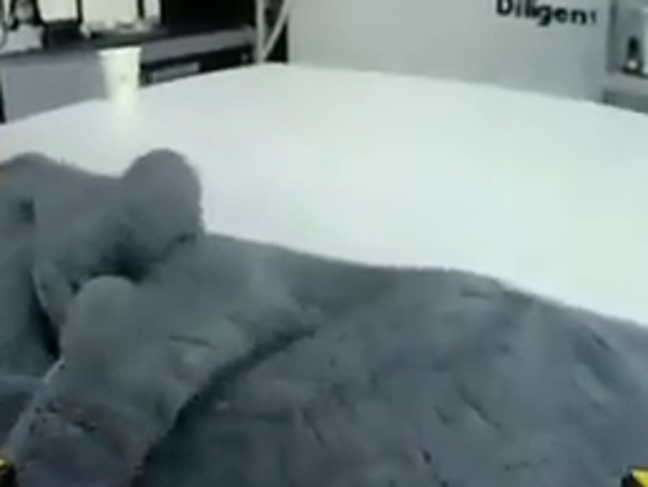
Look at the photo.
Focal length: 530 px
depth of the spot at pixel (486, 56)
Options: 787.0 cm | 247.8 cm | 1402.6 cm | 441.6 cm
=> 247.8 cm
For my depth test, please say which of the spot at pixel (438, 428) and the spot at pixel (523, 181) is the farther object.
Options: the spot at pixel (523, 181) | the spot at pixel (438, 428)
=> the spot at pixel (523, 181)
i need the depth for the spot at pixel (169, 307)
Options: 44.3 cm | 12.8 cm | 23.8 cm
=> 23.8 cm
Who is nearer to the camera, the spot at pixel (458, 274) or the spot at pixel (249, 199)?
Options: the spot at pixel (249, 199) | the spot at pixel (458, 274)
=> the spot at pixel (458, 274)
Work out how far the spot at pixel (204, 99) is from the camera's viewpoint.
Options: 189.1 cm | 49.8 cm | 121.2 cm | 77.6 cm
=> 77.6 cm
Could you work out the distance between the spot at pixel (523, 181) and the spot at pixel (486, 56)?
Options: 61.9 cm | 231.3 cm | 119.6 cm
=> 231.3 cm
